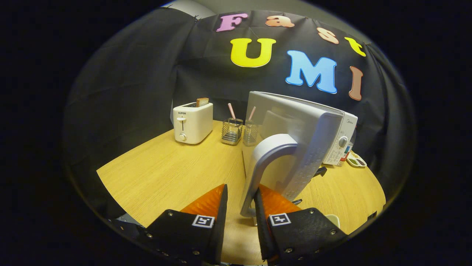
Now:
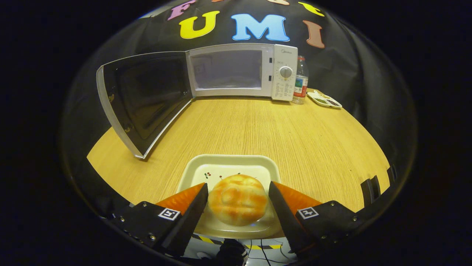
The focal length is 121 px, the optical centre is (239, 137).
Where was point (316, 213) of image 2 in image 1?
on the gripper
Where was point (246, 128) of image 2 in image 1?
[313, 197]
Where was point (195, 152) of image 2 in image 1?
hidden
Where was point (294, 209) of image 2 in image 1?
on the gripper
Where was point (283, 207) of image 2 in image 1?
on the gripper
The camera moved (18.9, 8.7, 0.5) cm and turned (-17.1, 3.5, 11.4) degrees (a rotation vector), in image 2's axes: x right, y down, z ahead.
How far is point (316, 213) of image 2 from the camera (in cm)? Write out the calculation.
In image 1: it moves with the camera, so can't triangulate
Depth by eye ~ 5.7 cm
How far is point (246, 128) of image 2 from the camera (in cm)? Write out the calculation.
In image 1: (313, 197)
Lens distortion: too large to triangulate
Depth by eye ~ 28.4 cm
